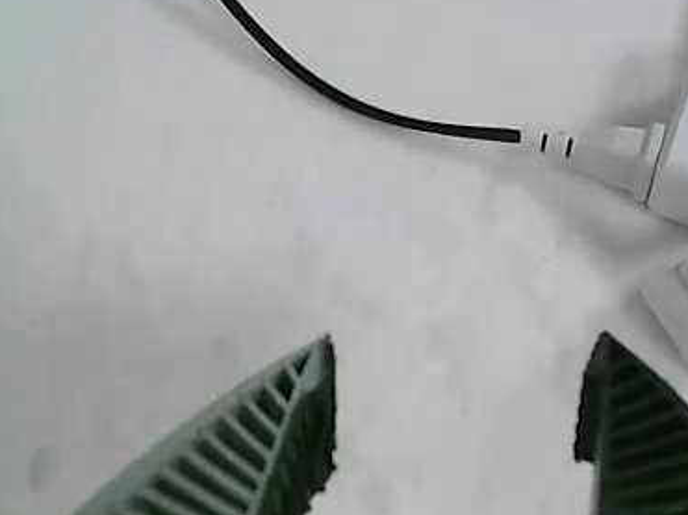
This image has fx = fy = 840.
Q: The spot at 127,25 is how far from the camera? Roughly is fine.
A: Maybe 271 millimetres.
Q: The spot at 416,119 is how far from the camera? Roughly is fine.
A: Maybe 246 millimetres.
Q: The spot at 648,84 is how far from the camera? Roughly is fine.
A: Maybe 251 millimetres.
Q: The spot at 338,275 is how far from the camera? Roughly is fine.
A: Maybe 231 millimetres.
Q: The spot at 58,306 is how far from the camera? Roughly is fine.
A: Maybe 232 millimetres.
